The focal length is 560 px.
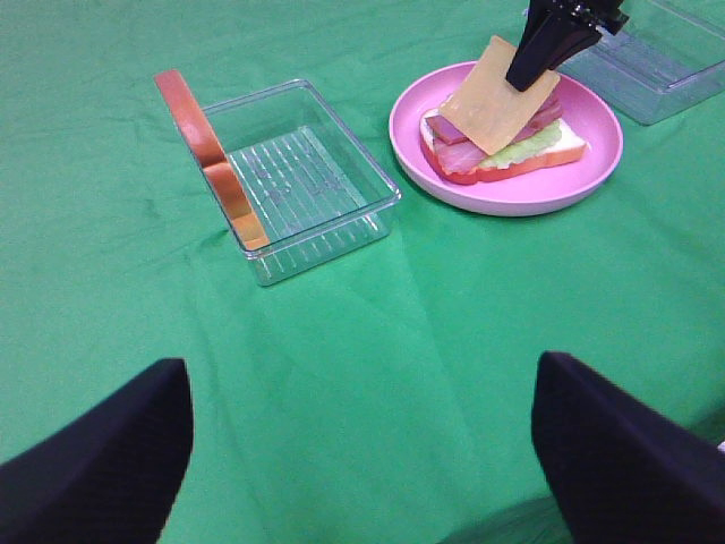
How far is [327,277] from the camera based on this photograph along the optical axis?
1.467 ft

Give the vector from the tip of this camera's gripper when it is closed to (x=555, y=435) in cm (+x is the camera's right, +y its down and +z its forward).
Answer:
(3.8, 0.5, -1.1)

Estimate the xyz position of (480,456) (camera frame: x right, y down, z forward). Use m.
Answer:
(0.076, 0.131, 0.352)

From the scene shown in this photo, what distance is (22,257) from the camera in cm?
47.0

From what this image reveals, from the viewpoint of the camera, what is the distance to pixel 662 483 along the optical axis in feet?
0.247

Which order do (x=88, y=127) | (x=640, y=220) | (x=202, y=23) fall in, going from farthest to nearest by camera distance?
(x=202, y=23) → (x=88, y=127) → (x=640, y=220)

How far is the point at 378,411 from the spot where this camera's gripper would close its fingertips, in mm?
264

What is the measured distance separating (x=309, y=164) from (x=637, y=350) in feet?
1.045

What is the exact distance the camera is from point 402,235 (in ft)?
1.557

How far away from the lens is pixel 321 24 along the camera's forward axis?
0.715 m

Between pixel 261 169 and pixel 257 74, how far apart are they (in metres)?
0.165

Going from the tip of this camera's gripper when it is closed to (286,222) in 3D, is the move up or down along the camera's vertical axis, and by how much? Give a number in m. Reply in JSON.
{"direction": "up", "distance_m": 0.053}

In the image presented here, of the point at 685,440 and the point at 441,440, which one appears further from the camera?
the point at 441,440

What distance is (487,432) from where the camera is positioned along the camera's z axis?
0.362 m

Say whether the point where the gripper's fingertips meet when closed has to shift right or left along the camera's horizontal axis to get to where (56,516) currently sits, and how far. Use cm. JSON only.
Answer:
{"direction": "left", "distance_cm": 3.7}

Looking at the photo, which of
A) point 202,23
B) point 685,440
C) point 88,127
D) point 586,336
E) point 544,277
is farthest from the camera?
point 202,23

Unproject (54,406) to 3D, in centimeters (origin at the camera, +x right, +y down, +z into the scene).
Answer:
(-20.7, 10.8, 38.2)

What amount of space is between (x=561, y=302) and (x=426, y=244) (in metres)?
0.114

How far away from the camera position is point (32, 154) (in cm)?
55.9

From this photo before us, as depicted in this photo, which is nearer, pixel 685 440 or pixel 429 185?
pixel 685 440

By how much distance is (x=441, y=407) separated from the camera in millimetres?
373

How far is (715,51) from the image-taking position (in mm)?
634

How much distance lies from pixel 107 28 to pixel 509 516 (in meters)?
0.713

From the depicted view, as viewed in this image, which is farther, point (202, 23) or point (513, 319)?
point (202, 23)

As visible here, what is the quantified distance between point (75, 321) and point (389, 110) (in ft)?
1.174

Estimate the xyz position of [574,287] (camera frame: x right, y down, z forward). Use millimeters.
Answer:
(166, 31, 435)

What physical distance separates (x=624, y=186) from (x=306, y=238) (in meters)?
0.295
